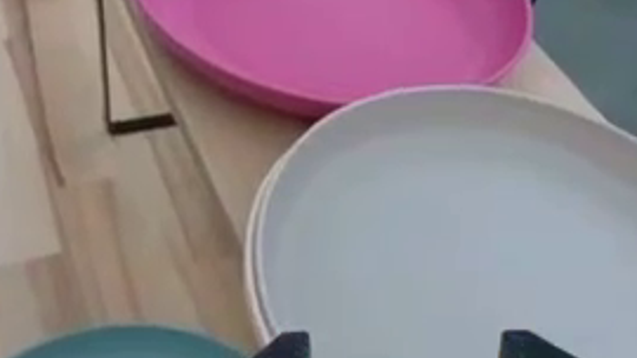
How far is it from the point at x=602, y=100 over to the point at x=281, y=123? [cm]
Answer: about 219.2 cm
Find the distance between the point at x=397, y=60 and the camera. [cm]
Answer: about 37.4 cm
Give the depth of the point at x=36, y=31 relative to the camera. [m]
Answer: about 0.598 m
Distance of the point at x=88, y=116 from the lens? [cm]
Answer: about 54.4 cm
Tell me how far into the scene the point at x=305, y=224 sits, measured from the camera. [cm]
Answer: about 26.6 cm
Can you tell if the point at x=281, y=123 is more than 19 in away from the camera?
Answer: no
